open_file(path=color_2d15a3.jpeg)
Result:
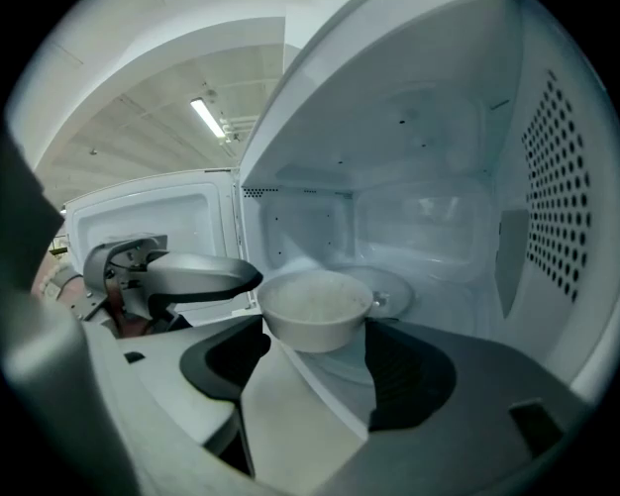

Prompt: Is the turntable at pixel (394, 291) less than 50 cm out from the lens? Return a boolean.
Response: True

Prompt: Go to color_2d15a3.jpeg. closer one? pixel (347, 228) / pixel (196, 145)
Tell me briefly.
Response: It looks like pixel (347, 228) is nearer.

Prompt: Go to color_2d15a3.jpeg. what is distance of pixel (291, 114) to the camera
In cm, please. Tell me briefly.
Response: About 6.4 cm from the camera.

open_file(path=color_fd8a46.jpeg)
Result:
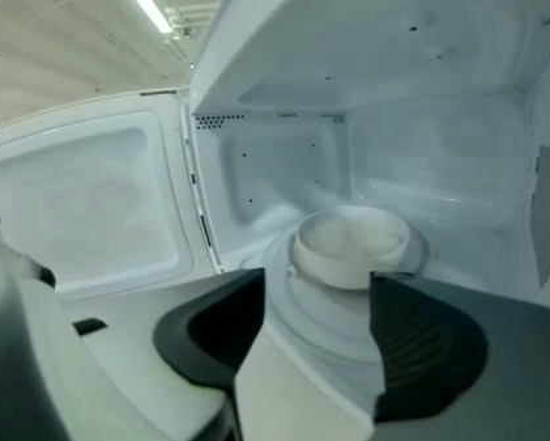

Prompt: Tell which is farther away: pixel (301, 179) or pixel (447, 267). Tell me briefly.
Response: Pixel (301, 179) is further away.

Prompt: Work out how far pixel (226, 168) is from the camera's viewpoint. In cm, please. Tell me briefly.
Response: About 23.3 cm.

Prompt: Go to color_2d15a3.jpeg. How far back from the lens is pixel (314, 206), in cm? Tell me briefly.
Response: Depth: 29.4 cm.

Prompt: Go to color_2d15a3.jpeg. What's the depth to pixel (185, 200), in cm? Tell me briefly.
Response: Its depth is about 17.6 cm.

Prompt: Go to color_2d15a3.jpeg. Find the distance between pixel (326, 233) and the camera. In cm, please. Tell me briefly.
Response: Around 32.8 cm.

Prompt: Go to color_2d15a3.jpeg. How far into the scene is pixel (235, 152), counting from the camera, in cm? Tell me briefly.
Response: Approximately 305.2 cm.

